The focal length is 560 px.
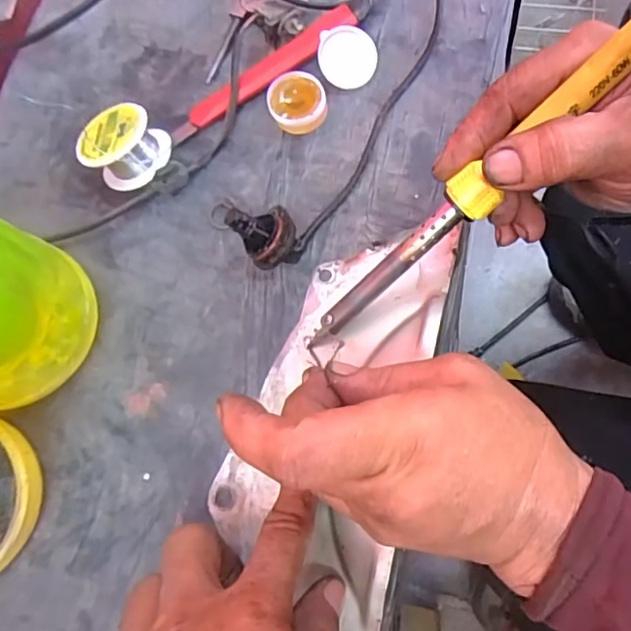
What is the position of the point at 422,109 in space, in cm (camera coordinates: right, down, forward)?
(6.5, -12.2, 32.4)

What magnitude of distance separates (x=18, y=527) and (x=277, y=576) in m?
0.144

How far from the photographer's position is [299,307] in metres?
0.315

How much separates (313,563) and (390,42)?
0.979 feet

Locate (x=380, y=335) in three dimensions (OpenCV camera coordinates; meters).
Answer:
(0.037, 0.011, 0.298)

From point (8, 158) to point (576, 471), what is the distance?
35.9cm

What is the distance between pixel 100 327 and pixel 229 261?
79 millimetres

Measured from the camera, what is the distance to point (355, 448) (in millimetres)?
195

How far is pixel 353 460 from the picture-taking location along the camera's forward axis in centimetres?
19.5

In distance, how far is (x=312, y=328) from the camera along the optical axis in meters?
0.309

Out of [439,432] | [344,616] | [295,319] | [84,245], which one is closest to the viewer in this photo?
[439,432]

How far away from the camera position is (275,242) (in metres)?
0.299

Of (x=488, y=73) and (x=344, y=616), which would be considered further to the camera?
(x=488, y=73)

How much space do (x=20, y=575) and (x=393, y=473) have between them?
0.725 ft

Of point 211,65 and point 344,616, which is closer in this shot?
point 344,616

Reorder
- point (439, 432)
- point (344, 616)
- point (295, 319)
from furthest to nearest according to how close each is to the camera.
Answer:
1. point (295, 319)
2. point (344, 616)
3. point (439, 432)

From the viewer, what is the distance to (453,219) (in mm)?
252

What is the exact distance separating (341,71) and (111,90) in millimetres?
143

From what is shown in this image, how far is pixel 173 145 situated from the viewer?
0.349 meters

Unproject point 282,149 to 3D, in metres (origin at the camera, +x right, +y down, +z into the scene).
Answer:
(-0.016, -0.098, 0.336)

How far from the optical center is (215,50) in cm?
36.7

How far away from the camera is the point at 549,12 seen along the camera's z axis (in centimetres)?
92.3
